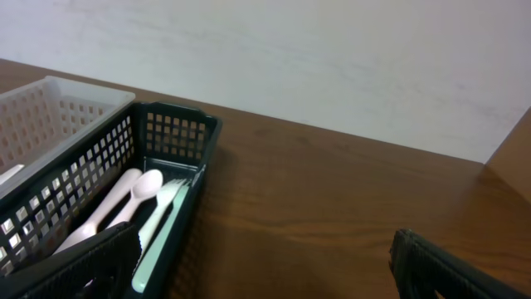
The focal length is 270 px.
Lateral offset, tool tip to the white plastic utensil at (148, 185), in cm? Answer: 13.8 to the left
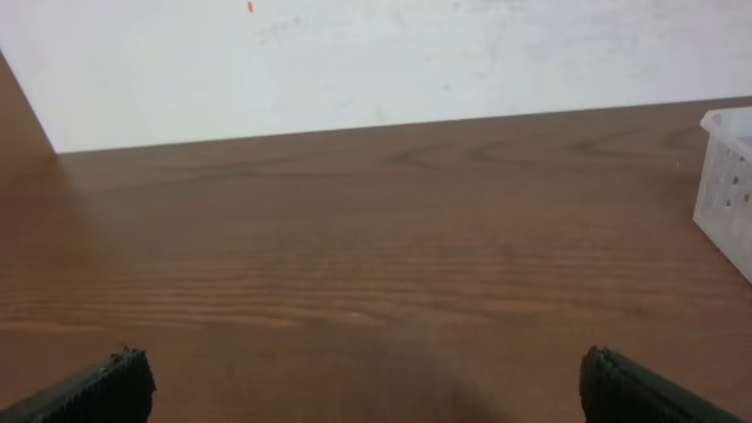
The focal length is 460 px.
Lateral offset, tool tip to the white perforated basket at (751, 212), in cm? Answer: 25.5 to the right
